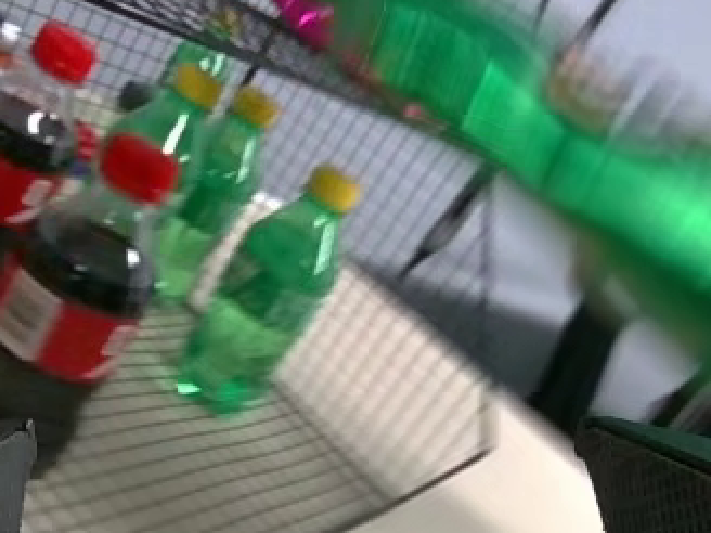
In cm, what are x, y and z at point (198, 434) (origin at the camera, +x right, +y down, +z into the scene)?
(-8.8, 9.5, 46.9)

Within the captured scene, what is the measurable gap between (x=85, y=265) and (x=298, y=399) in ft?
0.924

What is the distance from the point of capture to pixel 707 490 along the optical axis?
0.264ft

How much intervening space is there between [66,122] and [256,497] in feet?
0.717

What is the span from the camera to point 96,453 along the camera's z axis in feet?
1.305

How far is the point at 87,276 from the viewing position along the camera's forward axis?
0.314 m

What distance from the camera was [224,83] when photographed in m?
0.508

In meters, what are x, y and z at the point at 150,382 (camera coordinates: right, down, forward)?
(-0.119, 0.068, 0.484)

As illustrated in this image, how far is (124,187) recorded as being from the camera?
0.316 m

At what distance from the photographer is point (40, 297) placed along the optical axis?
1.016 feet

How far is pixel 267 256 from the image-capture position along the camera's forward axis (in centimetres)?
46.1

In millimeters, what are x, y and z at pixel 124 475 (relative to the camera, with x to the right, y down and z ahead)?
(-112, 102, 398)

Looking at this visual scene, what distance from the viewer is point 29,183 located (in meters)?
0.388

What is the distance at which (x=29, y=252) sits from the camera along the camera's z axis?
0.312 metres
